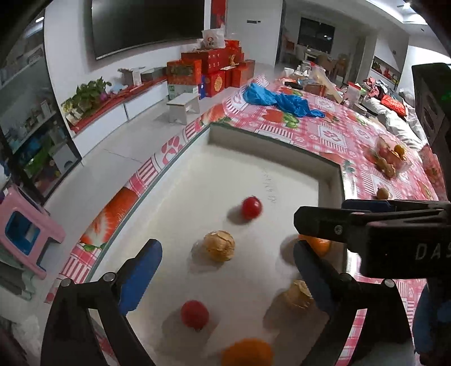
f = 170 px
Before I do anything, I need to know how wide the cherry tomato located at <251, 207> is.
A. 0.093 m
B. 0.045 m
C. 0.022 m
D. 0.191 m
C.
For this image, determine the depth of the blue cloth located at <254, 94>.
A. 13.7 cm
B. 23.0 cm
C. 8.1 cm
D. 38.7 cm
D.
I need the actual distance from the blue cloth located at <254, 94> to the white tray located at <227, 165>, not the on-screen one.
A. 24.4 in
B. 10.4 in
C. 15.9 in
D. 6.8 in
B.
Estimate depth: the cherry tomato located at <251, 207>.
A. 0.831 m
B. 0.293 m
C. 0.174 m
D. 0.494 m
C.
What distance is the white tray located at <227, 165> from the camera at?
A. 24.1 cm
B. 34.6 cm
A.
